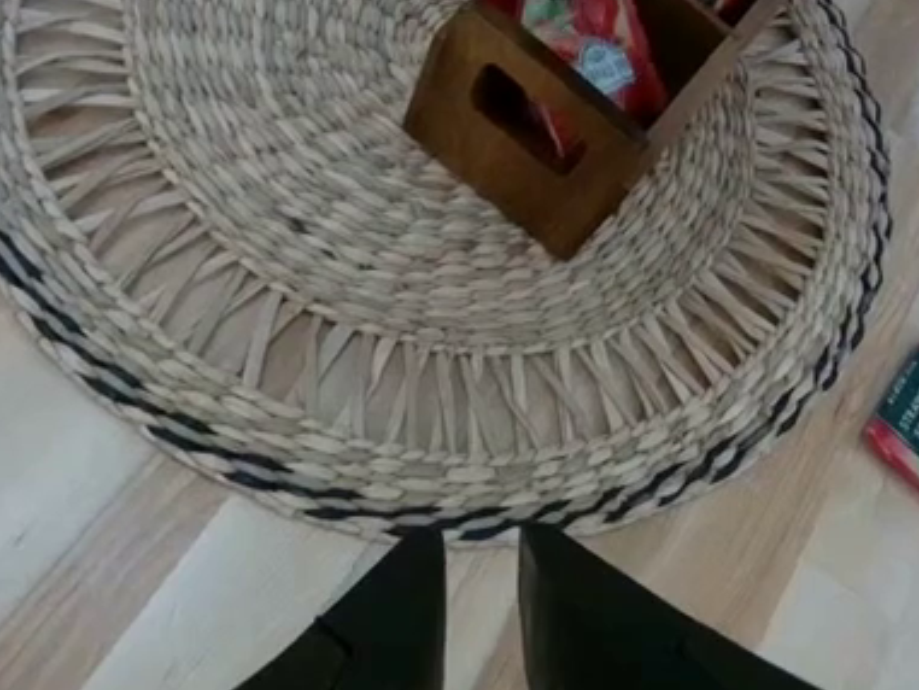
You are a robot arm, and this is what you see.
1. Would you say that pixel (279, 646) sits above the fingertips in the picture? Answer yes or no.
No.
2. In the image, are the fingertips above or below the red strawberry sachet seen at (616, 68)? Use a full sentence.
In the image, the fingertips are below the red strawberry sachet seen at (616, 68).
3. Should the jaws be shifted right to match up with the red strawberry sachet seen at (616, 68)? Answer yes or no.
Yes.
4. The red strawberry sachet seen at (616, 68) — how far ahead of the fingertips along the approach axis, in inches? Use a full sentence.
Ignoring sideways offset, the red strawberry sachet seen at (616, 68) is ahead of the fingertips along the gripper's pointing direction by 7.3 inches.
